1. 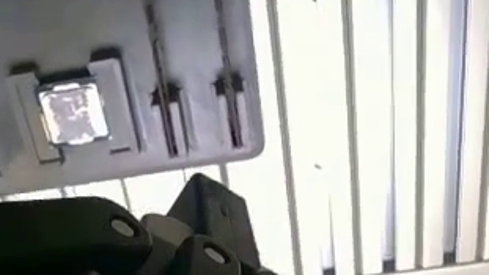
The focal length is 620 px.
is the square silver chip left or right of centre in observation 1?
Left.
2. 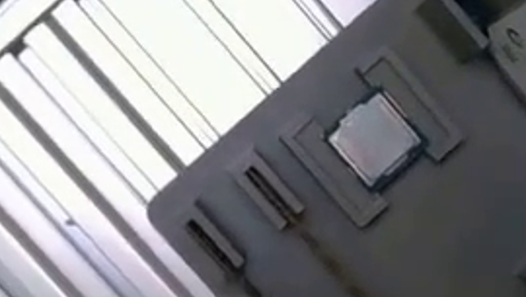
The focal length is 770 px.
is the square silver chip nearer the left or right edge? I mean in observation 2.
Right.
